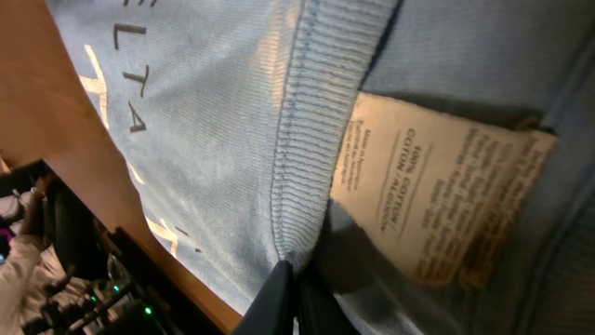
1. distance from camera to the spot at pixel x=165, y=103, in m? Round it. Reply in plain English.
From where the picture was taken, the spot at pixel x=165, y=103 is about 0.10 m away.
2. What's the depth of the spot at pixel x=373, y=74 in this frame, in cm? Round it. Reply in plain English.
The distance between the lens and the spot at pixel x=373, y=74 is 6 cm.
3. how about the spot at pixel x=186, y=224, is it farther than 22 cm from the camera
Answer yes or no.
No
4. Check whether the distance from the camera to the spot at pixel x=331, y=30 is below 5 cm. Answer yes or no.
No
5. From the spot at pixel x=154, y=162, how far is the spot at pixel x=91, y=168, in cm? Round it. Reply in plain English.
The distance from the spot at pixel x=154, y=162 to the spot at pixel x=91, y=168 is 35 cm.
